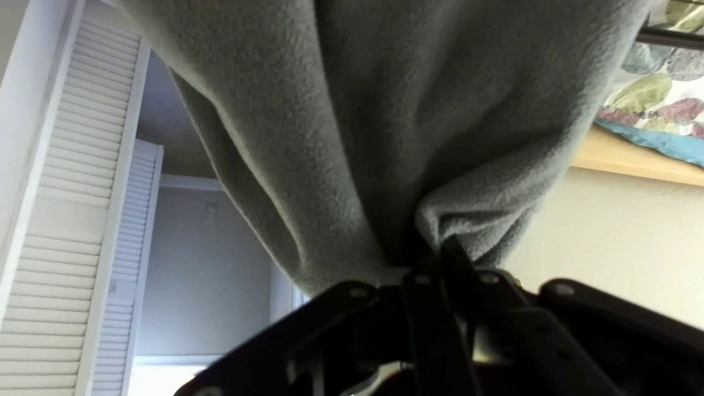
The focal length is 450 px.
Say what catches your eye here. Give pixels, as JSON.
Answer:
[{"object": "cloth", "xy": [323, 127]}]

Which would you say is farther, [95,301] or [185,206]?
[185,206]

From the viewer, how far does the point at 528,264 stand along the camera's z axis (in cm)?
131.8

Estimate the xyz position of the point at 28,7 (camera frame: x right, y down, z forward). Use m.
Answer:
(-0.784, -0.461, 1.109)

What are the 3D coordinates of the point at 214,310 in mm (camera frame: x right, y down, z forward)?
(-840, 688, 2756)

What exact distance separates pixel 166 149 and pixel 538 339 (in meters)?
2.830

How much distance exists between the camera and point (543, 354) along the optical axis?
8.9 centimetres

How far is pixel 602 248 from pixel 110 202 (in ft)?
5.149

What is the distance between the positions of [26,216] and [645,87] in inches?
66.46

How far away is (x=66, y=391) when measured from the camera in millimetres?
1266

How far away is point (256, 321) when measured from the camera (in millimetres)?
2842

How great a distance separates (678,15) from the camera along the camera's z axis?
110.1 cm

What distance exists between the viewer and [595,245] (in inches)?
55.91

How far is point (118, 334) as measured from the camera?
2.257 meters

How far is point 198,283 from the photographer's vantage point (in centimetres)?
275.8

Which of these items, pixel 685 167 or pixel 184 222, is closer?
pixel 685 167

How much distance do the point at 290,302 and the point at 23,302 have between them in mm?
1774

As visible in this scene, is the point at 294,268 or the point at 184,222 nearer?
the point at 294,268
